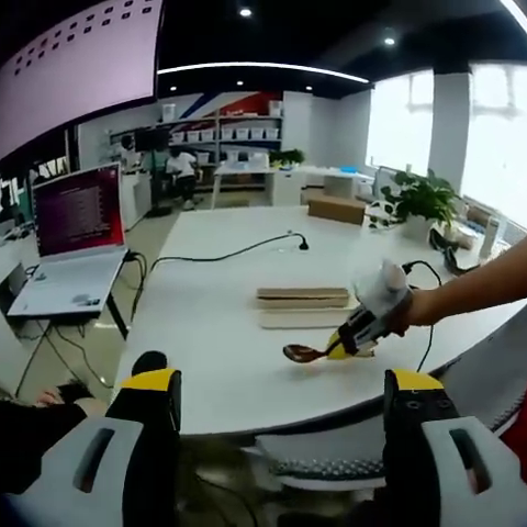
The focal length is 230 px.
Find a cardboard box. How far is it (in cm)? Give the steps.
Pixel: (339, 209)
Edges: (309, 203), (363, 214)
Span in the image = sqrt((363 - 309)^2 + (214 - 203)^2) = 55 px
True span: about 28.8 cm
Distance from the camera = focal length * true span / span in the image = 230 * 28.8 / 55 = 120.4 cm
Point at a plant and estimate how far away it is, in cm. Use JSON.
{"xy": [427, 197], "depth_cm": 95.9}
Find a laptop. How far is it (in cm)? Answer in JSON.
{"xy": [98, 236], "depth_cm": 46.6}
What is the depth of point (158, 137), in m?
3.242
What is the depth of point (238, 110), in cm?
494.9
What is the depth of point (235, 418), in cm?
30.1
